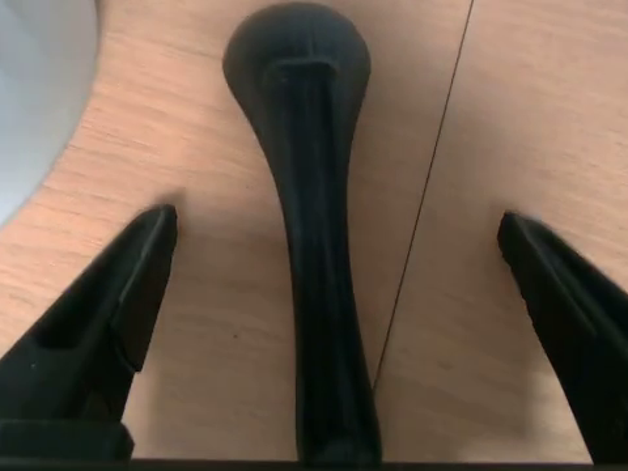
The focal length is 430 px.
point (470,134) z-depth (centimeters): 14
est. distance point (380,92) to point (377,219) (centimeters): 5
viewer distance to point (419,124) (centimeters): 15
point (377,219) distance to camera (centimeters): 14
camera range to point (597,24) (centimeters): 15
